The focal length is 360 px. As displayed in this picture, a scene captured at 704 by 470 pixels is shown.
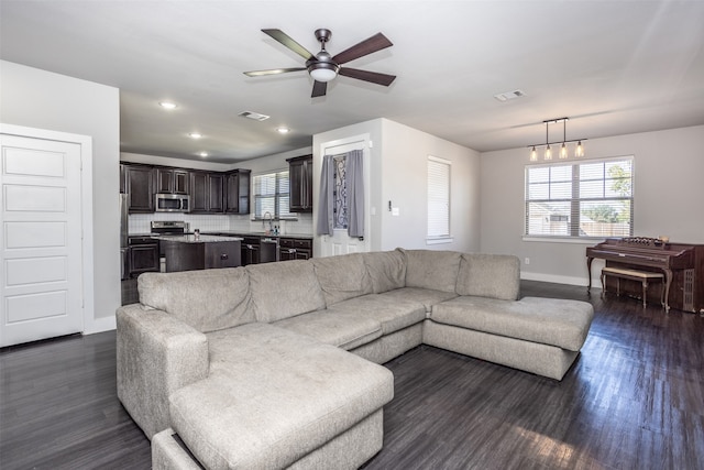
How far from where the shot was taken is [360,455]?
1.71 metres

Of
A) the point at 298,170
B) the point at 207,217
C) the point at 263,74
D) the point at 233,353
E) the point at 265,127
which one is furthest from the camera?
the point at 207,217

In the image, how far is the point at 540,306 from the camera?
121 inches

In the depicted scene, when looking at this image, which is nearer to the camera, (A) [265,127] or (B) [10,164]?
(B) [10,164]

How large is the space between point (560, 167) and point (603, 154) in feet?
2.30

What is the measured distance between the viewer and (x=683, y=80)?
144 inches

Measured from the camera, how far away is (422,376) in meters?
2.74

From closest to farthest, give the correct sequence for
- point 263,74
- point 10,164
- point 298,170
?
point 263,74 → point 10,164 → point 298,170

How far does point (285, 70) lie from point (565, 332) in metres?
2.87

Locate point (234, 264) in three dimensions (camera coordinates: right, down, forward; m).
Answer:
(-1.85, 0.47, 5.64)

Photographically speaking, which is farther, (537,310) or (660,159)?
(660,159)

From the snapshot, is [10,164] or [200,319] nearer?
[200,319]

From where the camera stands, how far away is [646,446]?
192 centimetres

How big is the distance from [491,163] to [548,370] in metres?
5.77

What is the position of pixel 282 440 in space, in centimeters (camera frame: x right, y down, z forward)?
(-25, 75, 130)

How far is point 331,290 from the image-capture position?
3258mm

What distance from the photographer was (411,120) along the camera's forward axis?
532 cm

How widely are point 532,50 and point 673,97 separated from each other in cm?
244

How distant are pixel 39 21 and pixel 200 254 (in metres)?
3.27

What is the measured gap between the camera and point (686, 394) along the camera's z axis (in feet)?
8.18

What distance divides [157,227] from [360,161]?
537 centimetres

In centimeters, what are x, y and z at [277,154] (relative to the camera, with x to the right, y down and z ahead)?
(-168, -182, 809)

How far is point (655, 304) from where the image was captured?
5145 millimetres
